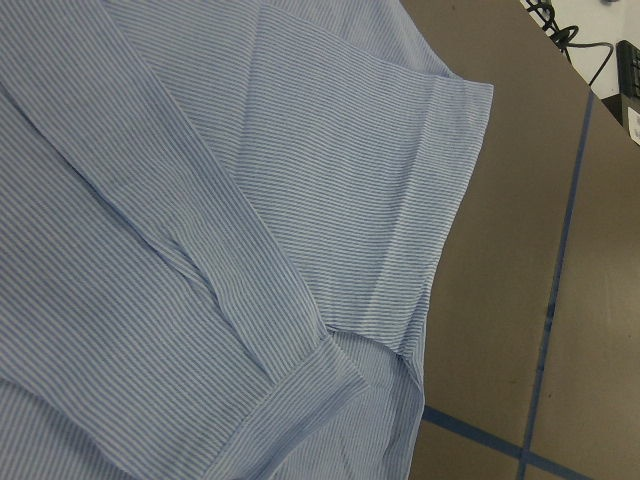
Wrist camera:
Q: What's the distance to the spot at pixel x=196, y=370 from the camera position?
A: 9.3 inches, roughly.
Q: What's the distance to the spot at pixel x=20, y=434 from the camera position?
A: 7.7 inches, roughly.
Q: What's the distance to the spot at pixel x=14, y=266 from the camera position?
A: 7.8 inches, roughly.
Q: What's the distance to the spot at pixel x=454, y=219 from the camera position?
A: 14.5 inches, roughly.
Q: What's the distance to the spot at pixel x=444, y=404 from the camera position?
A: 13.4 inches, roughly.
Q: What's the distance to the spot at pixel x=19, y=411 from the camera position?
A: 7.7 inches, roughly.
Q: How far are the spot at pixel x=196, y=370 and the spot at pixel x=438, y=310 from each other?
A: Roughly 7.4 inches in a straight line.
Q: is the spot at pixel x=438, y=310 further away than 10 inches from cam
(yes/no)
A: Yes
